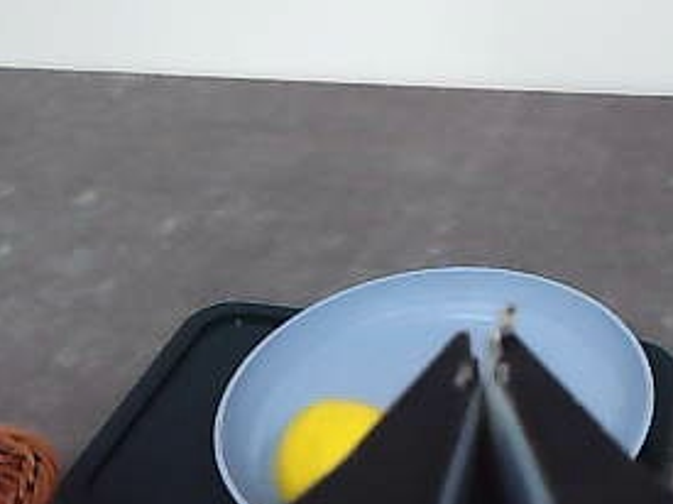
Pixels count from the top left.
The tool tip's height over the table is 282 millimetres.
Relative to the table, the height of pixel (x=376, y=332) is 20 millimetres.
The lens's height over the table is 369 millimetres.
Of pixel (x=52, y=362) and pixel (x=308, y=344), pixel (x=308, y=344) is higher.
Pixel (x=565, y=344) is 20 millimetres above the table.
